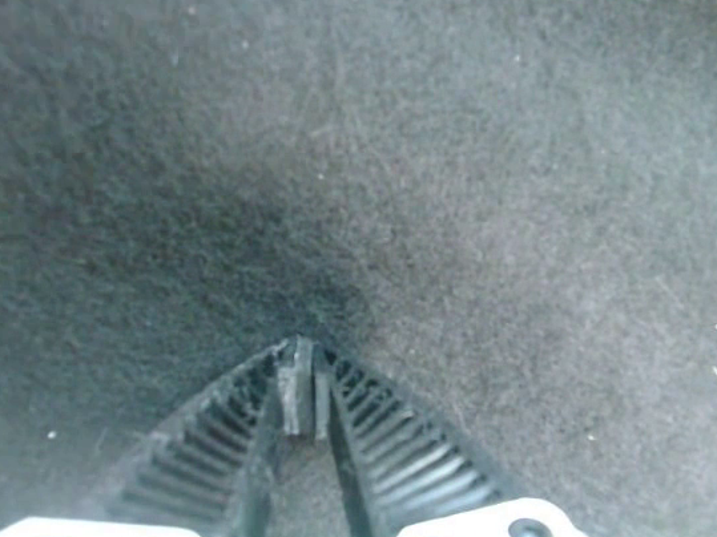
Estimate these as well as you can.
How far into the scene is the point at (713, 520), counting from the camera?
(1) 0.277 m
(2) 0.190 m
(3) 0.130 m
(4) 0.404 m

(3)

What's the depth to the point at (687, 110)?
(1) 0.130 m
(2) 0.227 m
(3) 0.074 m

(1)

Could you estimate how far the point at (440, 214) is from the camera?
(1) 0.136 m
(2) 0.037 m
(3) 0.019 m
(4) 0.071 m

(1)

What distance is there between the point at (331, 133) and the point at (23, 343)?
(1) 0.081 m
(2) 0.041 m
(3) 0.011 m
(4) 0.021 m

(1)

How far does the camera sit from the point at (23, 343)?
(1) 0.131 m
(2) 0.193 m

(1)

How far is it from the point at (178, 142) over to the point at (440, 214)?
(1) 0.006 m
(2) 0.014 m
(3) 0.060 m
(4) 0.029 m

(3)

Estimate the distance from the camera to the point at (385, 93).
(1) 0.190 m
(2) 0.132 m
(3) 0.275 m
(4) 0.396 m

(2)

